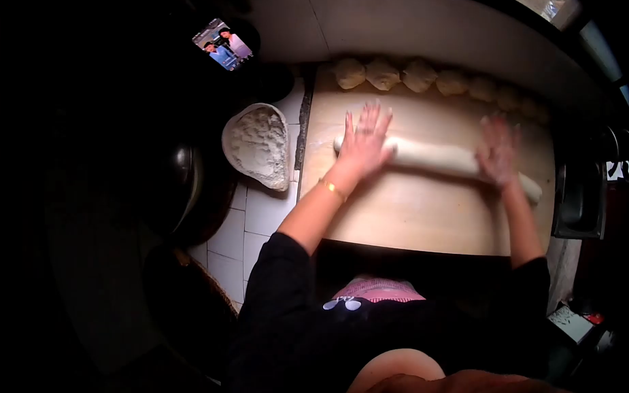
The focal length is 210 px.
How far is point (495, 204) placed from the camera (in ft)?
1.226

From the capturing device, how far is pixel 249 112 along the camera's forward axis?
0.457 metres

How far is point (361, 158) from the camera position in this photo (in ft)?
1.279

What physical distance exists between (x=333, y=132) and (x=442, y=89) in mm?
311

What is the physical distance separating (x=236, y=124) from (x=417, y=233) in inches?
20.20

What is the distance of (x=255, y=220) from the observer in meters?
0.556

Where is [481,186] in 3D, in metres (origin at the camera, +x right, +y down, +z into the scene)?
(0.393, -0.026, 0.381)

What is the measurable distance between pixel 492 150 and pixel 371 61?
362 millimetres

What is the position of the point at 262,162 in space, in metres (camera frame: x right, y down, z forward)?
(-0.126, -0.082, 0.492)

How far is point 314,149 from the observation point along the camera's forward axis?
1.676ft

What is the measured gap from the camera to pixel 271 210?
542mm

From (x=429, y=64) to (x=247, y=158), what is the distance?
20.36 inches

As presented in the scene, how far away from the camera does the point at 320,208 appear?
35.7 centimetres

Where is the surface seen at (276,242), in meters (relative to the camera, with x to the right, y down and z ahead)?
(-0.065, 0.079, 0.353)

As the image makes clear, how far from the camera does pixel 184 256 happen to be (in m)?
0.580

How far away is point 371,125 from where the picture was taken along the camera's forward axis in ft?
1.273
